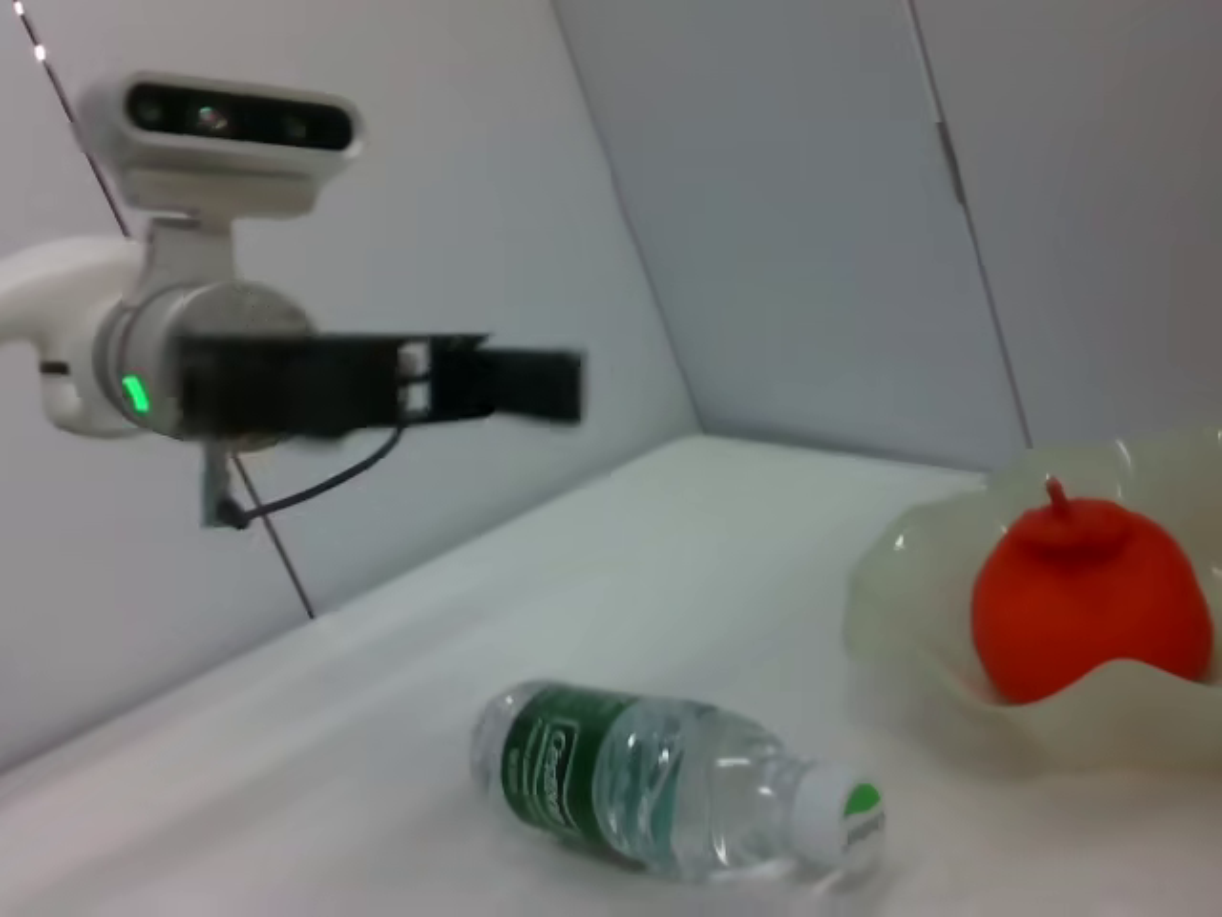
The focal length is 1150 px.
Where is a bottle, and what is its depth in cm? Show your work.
Position in the image: (669, 784)
Edge pixels: (659, 875), (694, 700)
Apparent size = sqrt((694 - 659)^2 + (875 - 700)^2) = 178 px
Actual size ≈ 6.2 cm
Depth = focal length * actual size / apparent size = 1150 * 6.2 / 178 = 40.1 cm
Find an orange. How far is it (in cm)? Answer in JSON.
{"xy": [1089, 604], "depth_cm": 42.4}
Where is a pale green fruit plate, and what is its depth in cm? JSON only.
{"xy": [915, 575], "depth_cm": 50.5}
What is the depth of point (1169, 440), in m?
0.515
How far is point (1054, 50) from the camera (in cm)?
51.7
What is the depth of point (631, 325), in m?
0.982
